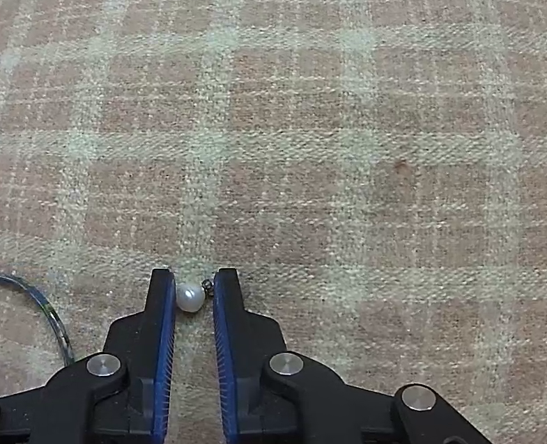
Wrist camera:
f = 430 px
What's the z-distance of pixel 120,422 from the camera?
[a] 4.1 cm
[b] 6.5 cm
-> b
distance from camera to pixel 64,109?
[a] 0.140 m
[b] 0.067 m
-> a
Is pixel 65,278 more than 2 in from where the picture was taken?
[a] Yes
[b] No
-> a
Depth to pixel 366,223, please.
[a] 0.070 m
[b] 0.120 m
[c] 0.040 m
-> b
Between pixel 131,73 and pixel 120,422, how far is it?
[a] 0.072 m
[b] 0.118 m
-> b
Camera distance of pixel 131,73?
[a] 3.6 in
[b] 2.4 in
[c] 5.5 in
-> c
